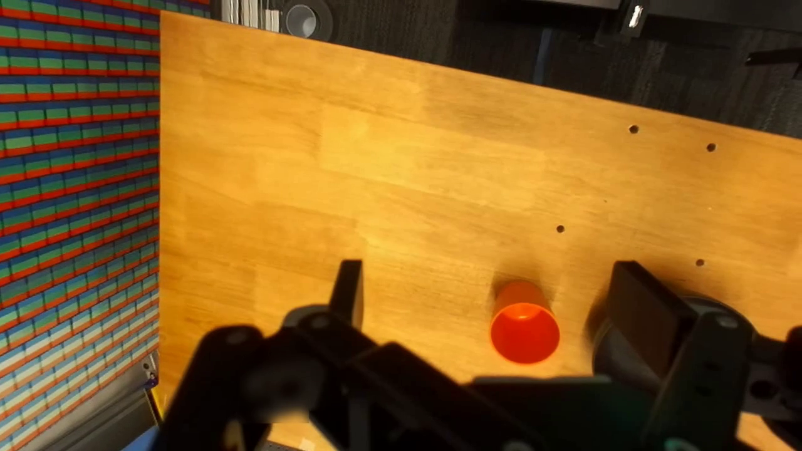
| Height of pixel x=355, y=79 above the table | 0.0 centimeters. |
